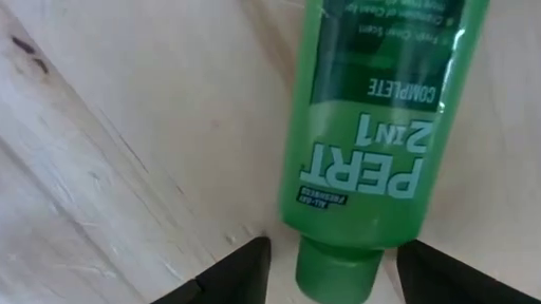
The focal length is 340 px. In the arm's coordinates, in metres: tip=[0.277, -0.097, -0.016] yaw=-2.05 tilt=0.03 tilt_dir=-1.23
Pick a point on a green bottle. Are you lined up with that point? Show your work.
Green bottle: pixel (388, 48)
Going straight down, the gripper lands at: (334, 249)
Offset right in the image ≈ 0.005 m
Offset up in the image ≈ 0.058 m
Image right, in the arm's axes = (cos(yaw), sin(yaw)) = (cos(-2.05), sin(-2.05)) = (-0.461, -0.887)
Image up, in the arm's axes = (-sin(yaw), cos(yaw)) = (0.887, -0.461)
Move = offset right · image right + offset up · image up = 0.005 · (-0.461, -0.887) + 0.058 · (0.887, -0.461) = (0.049, -0.031) m
New position = tip + move = (0.277, -0.097) + (0.049, -0.031) = (0.326, -0.128) m
Length of the move = √(0.049² + (-0.031)²) = 0.058 m
Lined up (within 0.02 m)? 0.058 ≥ 0.02, so no
